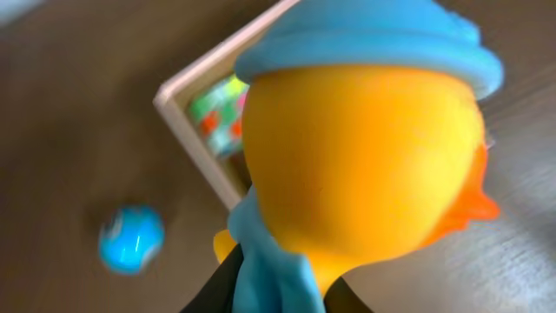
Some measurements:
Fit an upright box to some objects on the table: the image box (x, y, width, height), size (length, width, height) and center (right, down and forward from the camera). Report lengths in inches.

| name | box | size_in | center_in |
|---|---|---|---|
| blue ball | [99, 205, 65, 70] | [2.6, 2.1, 2.3] | [-5.6, 3.3, 11.5] |

